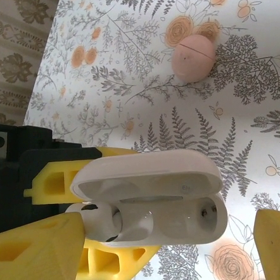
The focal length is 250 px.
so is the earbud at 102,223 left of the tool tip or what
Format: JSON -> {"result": true}
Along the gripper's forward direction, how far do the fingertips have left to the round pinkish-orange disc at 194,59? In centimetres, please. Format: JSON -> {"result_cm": 18.3}
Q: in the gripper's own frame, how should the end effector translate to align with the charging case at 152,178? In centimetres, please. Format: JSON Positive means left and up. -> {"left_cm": 0.6, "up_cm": 1.7}
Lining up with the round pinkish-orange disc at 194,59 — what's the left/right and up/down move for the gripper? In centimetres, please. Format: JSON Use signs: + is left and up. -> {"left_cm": -2.8, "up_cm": 2.9}
